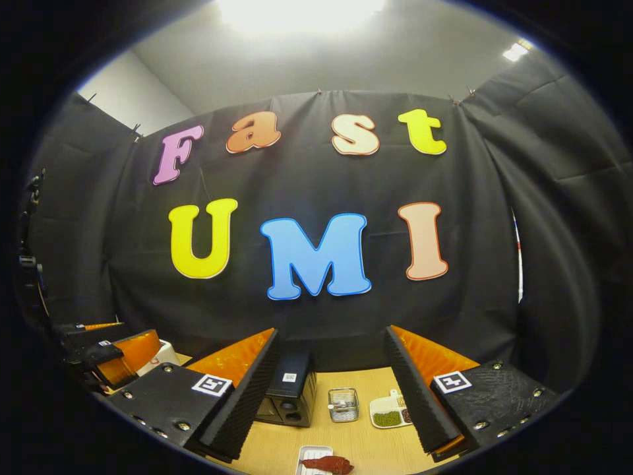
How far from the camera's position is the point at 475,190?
0.66m

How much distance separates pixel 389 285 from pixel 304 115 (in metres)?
0.83

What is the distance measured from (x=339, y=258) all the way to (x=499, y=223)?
674 millimetres

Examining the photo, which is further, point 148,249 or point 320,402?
point 148,249

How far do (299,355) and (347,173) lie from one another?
2.216 ft

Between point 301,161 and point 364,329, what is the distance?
2.285 feet

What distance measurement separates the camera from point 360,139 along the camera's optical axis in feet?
2.41

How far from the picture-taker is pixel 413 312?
635 millimetres

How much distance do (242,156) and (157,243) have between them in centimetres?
50.8

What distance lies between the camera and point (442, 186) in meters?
0.69

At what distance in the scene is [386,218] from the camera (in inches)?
27.18

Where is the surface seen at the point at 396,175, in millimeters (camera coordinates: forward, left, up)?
(709, -291, 259)

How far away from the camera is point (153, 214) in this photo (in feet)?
2.19

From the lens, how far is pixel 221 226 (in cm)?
68.5

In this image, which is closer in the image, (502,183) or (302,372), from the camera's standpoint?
(302,372)

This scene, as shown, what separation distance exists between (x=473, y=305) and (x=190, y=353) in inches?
44.85

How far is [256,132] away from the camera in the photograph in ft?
2.40

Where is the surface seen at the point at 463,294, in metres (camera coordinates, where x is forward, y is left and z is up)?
(0.629, -0.548, -0.242)

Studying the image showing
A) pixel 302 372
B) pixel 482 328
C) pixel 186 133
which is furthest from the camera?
pixel 186 133

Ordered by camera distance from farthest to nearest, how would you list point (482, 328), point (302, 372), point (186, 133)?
point (186, 133) → point (482, 328) → point (302, 372)

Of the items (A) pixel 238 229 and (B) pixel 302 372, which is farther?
(A) pixel 238 229

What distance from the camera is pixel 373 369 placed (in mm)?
585

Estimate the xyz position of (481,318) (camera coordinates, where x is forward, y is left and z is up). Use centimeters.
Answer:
(58.0, -64.0, -36.0)
